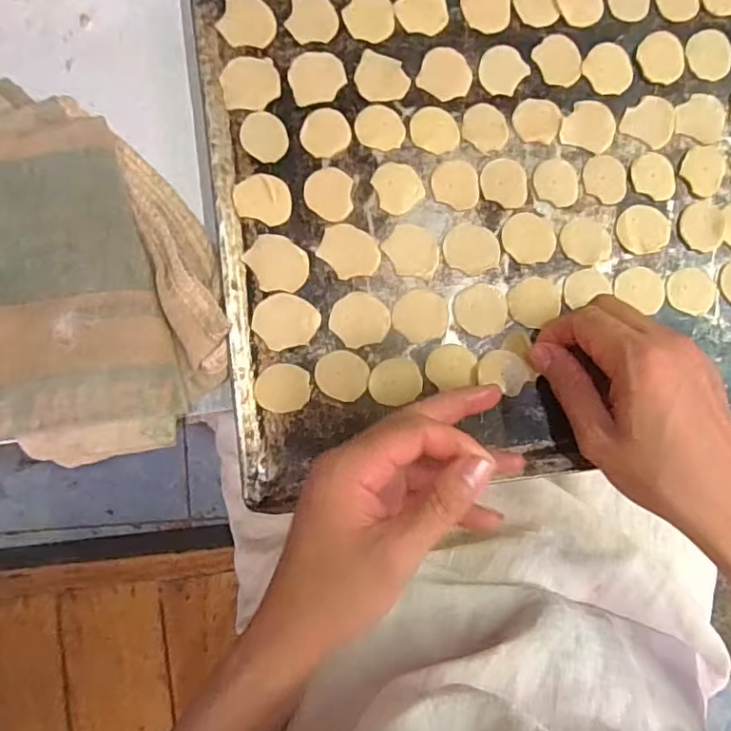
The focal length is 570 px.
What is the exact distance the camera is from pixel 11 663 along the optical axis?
1018mm

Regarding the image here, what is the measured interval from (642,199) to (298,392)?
0.816 ft

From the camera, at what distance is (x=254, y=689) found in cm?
26.7

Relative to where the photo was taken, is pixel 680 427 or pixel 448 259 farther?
pixel 448 259

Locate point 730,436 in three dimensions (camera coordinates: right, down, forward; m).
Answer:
(0.182, 0.036, 0.257)

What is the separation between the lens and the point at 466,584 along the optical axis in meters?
0.39

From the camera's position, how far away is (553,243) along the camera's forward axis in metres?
0.35

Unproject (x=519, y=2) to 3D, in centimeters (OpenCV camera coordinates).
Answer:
(10.0, -23.1, 35.4)

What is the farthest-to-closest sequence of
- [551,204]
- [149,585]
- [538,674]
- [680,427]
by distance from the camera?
[149,585] > [551,204] > [538,674] > [680,427]

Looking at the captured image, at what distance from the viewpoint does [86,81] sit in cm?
38.8

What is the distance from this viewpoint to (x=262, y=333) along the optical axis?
0.36 m

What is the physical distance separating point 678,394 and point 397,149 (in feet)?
0.73

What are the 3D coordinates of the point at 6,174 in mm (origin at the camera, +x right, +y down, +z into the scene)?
(-196, -107, 357)

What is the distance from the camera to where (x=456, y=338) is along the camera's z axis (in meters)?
0.35

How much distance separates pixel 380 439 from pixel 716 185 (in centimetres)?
27.4

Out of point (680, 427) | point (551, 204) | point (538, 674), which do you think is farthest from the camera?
point (551, 204)

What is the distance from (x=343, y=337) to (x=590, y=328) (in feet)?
0.48

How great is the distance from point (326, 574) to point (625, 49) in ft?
1.18

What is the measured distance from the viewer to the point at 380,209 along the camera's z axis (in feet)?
1.17

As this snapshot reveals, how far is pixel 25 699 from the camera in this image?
3.358 feet

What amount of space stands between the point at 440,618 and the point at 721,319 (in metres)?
0.27

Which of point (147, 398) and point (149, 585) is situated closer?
point (147, 398)
